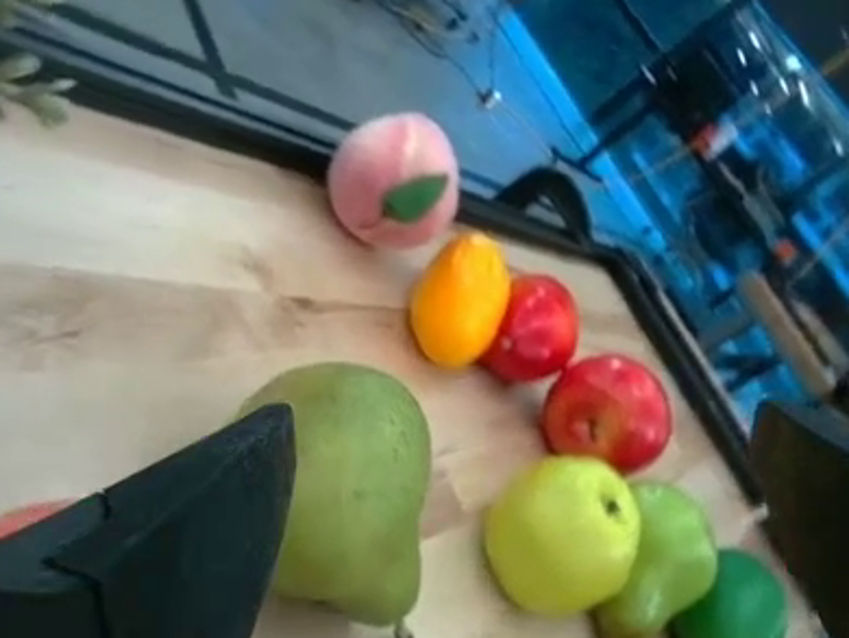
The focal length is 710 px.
| the green pear seen at <349, 551> in-plane fingertip correction | 0.044 meters left, then 0.086 meters down |
| vertical aim offset for the yellow-green apple seen at <562, 532>, gripper frame | 0.147 meters down |
| the pale pink peach seen at <397, 149> forward separation from fingertips along the gripper's axis | 0.309 meters |
| lateral correction for the yellow-green apple seen at <562, 532> | 0.036 meters right |
| fingertips to the green pear seen at <349, 551> along approach axis | 0.079 meters |
| the pale pink peach seen at <397, 149> left/right of gripper | left |
| axial distance tip to the yellow-green apple seen at <562, 532> | 0.169 meters |
